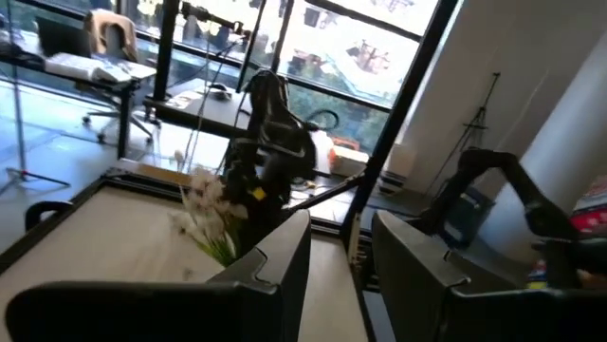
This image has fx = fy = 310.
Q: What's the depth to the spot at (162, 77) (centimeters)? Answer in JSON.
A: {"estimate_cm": 114.2}
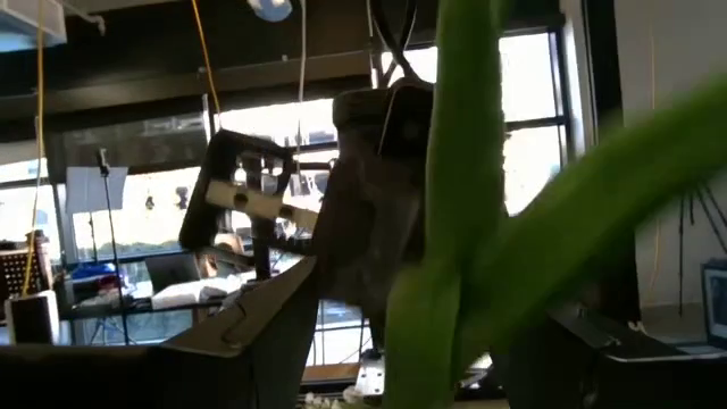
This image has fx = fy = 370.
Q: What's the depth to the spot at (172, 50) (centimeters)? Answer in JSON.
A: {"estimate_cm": 278.0}
